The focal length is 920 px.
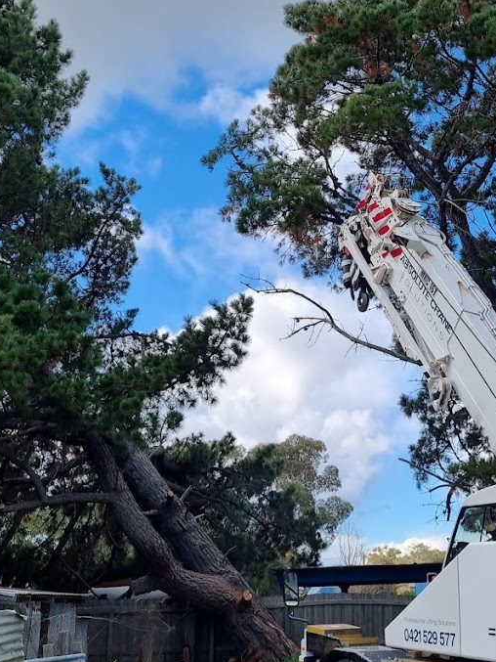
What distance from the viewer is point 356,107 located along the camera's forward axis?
43.5 ft

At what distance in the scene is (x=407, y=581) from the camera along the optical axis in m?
10.8

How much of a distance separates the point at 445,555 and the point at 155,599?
8376mm

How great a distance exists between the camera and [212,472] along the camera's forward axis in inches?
684

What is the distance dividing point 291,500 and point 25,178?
27.3 ft

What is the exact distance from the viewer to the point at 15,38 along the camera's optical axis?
1459cm

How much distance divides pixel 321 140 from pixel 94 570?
820 cm

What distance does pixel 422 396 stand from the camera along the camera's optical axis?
1697 cm

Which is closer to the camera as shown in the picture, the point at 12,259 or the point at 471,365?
the point at 471,365

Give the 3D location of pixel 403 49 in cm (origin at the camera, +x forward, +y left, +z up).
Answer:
(1408, -238, 427)

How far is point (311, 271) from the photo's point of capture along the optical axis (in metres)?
15.6

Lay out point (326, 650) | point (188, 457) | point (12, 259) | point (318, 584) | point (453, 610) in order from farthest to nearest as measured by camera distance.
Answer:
1. point (188, 457)
2. point (12, 259)
3. point (318, 584)
4. point (326, 650)
5. point (453, 610)

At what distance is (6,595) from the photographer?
9098mm

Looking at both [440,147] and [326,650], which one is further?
[440,147]

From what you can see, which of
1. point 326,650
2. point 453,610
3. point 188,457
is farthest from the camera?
point 188,457

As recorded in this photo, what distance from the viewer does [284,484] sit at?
19.5 m

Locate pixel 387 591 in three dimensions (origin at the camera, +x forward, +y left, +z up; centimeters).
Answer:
(1914, -294, -549)

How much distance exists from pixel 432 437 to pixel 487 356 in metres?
9.77

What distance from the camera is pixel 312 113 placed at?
1517 cm

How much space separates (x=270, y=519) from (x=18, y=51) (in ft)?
31.5

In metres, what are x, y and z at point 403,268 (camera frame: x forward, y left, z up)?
(8.91, -1.52, 0.60)

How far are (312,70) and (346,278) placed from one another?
5.86 m
